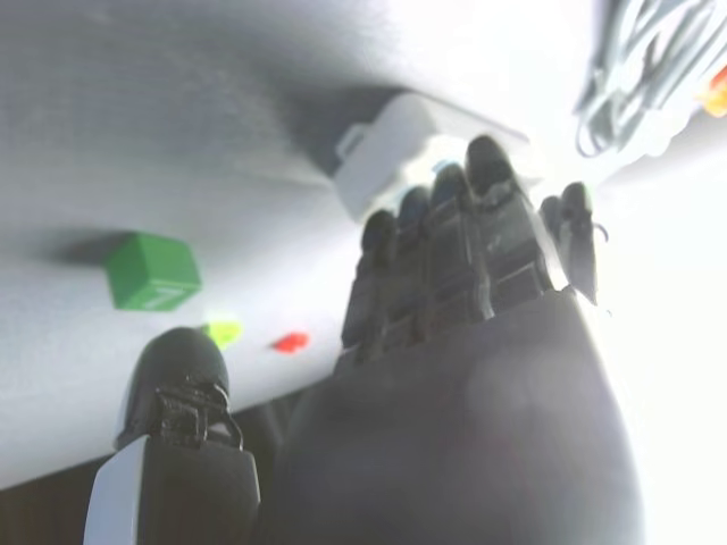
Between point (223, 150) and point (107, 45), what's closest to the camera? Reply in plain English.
Between point (223, 150) and point (107, 45), the one closer to the camera is point (107, 45).
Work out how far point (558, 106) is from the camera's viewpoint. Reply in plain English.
Point (558, 106) has a depth from the camera of 0.24 m.
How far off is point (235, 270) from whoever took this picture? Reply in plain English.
The depth of point (235, 270) is 0.24 m.
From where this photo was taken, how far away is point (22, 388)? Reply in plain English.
The photo places point (22, 388) at a depth of 0.25 m.
